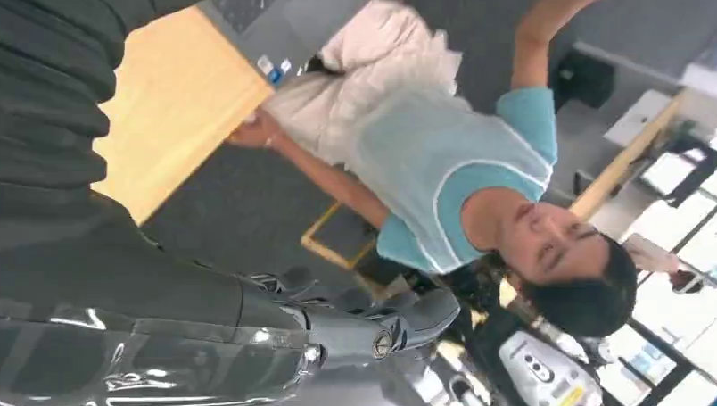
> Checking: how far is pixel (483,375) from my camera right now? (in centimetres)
Roughly 172 centimetres.
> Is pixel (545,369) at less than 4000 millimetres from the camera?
Yes.
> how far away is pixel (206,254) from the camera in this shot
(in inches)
Roughly 75 inches.
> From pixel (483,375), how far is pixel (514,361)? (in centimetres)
Roughly 15 centimetres.
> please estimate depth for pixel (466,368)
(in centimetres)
Roughly 178 centimetres.
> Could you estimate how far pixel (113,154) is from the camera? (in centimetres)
Roughly 53 centimetres.
